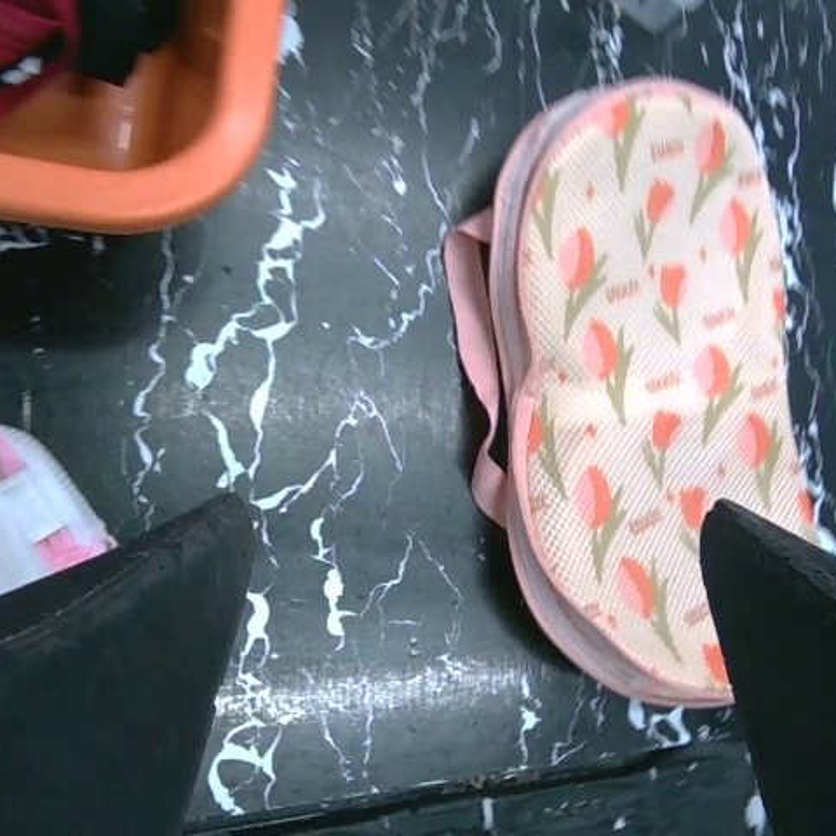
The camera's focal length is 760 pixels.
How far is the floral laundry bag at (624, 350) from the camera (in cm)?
36.0
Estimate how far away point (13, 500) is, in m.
0.254
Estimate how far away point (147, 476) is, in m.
0.305
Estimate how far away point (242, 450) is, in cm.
32.2
